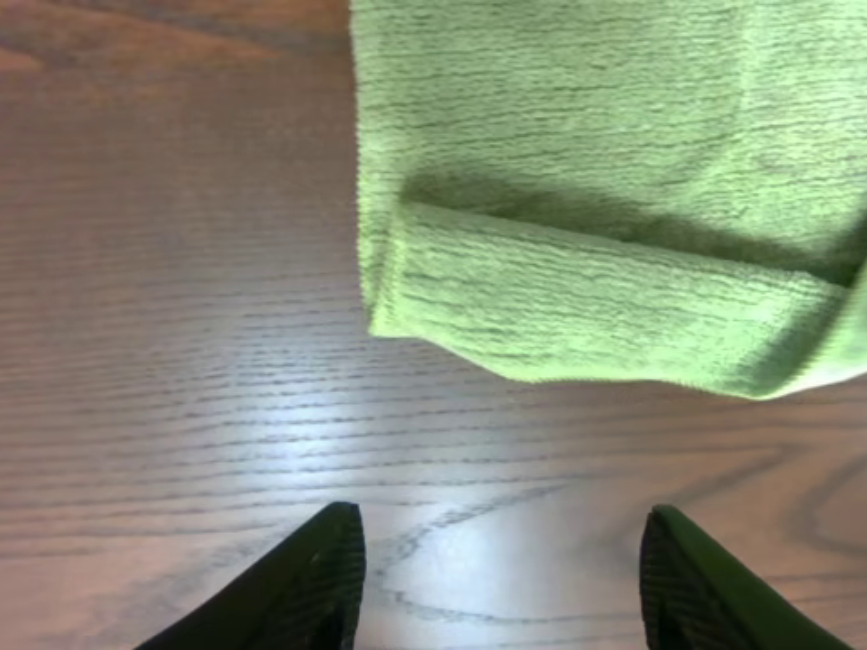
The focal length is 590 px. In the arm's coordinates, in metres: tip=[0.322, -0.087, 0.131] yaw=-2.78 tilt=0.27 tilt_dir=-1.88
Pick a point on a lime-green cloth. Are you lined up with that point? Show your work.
Lime-green cloth: at (683, 204)
Where the gripper would land: (439, 346)
Gap right in the picture ~ 0.099 m
Gap up in the picture ~ 0.047 m
Picture right, in the arm's axes = (cos(yaw), sin(yaw)) = (cos(-2.78), sin(-2.78)) = (-0.935, -0.354)
Picture up, in the arm's axes = (-sin(yaw), cos(yaw)) = (0.354, -0.935)
Move = gap right * picture right + gap up * picture up = 0.099 * (-0.935, -0.354) + 0.047 * (0.354, -0.935) = (-0.076, -0.079) m
Goal = tip + move = (0.322, -0.087) + (-0.076, -0.079) = (0.246, -0.166) m
Length of the move = sqrt((-0.076)**2 + (-0.079)**2) = 0.110 m
Lined up (within 0.02 m)? 0.110 >= 0.02, so no
